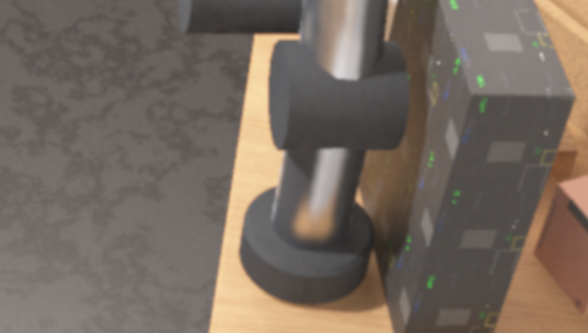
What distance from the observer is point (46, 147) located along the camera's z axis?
2108 mm

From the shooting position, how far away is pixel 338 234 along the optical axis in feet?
2.961

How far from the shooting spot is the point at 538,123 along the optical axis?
2.521 feet

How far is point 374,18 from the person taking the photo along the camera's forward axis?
0.805 metres

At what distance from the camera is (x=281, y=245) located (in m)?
0.905

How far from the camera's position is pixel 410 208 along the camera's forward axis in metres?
0.867

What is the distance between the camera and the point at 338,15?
799 millimetres

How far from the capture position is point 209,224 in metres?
2.035
